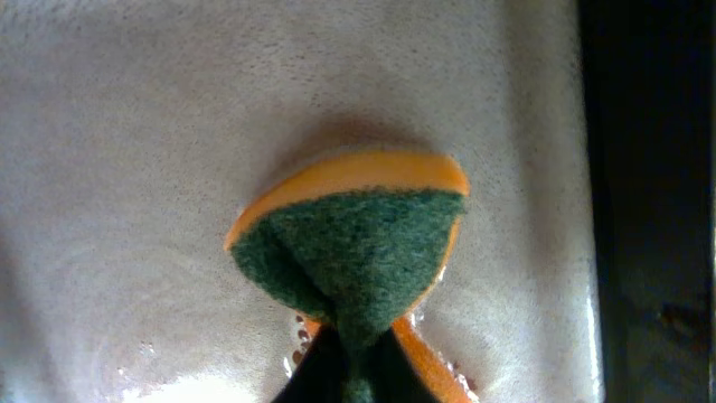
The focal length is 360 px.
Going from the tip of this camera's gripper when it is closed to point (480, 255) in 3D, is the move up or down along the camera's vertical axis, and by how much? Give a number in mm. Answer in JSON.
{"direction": "up", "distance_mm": 19}

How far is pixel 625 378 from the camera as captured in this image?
0.099 m

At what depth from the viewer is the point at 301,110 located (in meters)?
0.093

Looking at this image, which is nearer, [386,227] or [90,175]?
[386,227]

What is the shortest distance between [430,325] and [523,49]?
3.06 inches

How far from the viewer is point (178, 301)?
103 millimetres

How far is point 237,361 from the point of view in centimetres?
10.6

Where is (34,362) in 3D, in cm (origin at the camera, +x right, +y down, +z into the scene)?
(-9.6, 4.7, 10.6)

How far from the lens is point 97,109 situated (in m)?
0.093

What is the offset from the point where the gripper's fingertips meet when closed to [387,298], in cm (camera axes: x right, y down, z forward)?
(0.7, -1.3, -1.5)

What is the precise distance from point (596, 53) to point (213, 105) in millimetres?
95

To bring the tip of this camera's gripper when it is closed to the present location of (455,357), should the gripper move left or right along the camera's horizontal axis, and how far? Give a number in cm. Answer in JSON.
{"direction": "right", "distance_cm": 2.9}

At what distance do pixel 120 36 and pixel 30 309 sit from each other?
3.18 inches

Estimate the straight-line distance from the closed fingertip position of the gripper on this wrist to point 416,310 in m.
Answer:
0.019

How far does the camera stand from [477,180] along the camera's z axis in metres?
0.097

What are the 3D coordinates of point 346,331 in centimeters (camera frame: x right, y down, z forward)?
(-0.3, 2.9, 8.3)

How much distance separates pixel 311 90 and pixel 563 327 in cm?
9.7

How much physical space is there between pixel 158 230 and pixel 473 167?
87 mm

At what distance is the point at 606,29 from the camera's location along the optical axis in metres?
0.083

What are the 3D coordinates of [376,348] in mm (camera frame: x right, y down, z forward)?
(3, 30, 74)

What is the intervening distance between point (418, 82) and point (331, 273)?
2.05 inches

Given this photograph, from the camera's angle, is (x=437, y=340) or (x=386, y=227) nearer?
(x=386, y=227)

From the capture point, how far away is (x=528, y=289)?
0.337ft

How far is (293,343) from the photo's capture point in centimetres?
10.5
